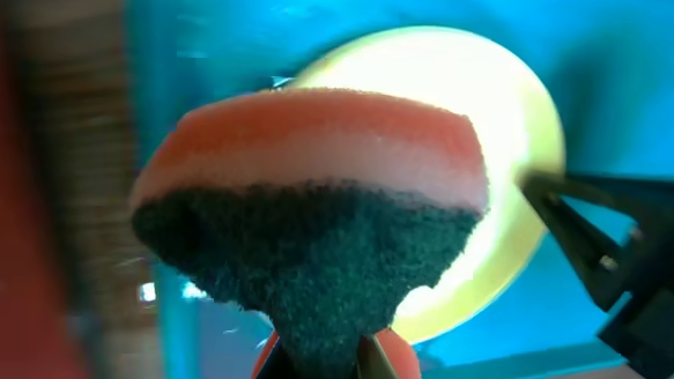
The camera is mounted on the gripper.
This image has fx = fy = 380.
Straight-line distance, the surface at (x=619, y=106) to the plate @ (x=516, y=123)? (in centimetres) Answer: 8.3
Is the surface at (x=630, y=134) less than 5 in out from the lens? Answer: No
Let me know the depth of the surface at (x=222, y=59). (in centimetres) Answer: 16.6
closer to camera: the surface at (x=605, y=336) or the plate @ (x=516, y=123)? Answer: surface at (x=605, y=336)
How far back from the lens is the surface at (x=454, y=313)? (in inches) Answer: 10.0
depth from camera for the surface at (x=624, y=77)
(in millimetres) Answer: 234
